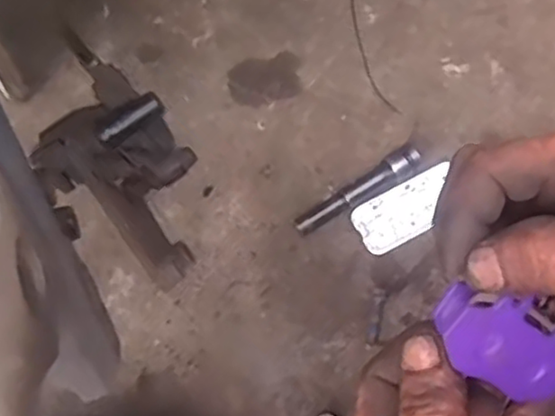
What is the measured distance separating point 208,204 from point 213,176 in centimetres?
2.4

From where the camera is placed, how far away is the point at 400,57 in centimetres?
59.8

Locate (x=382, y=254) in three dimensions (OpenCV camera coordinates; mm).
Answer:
(80, 35, 539)

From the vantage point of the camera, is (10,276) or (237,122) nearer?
(10,276)

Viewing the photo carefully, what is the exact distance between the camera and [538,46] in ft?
1.920

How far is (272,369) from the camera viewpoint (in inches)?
20.47

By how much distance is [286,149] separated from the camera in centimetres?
57.8

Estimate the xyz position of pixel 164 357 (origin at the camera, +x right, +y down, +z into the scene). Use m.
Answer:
(-0.081, 0.108, 0.531)

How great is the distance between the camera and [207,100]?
60.1cm

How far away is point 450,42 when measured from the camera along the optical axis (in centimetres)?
59.7

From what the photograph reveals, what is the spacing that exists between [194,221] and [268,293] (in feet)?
0.274

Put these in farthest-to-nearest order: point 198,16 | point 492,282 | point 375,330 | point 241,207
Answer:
point 198,16, point 241,207, point 375,330, point 492,282

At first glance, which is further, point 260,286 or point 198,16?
point 198,16

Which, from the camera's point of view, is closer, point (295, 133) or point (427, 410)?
point (427, 410)

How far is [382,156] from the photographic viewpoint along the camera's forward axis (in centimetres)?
56.5

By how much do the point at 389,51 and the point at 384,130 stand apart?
0.077 metres

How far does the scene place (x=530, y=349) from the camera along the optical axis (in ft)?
0.893

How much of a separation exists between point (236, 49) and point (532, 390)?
1.372ft

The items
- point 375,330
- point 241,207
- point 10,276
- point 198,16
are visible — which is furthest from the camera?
point 198,16

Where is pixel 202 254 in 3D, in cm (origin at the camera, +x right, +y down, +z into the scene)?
(-5.6, 3.5, 55.4)

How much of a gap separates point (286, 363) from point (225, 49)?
27.1cm

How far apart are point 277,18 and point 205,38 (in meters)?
0.064

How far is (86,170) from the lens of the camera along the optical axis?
376mm
